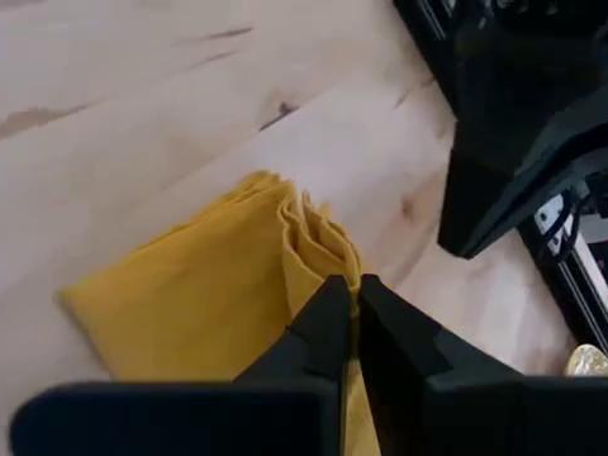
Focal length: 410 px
What's the distance to pixel <526, 112> from the camera position? Tell me briefly. Around 135 mm.
What's the distance to pixel <394, 241> from the camera position? Tell me briefly. Around 262 mm.
What's the distance to pixel <335, 50> from the camera position? Tell me briefly. Around 269 mm.
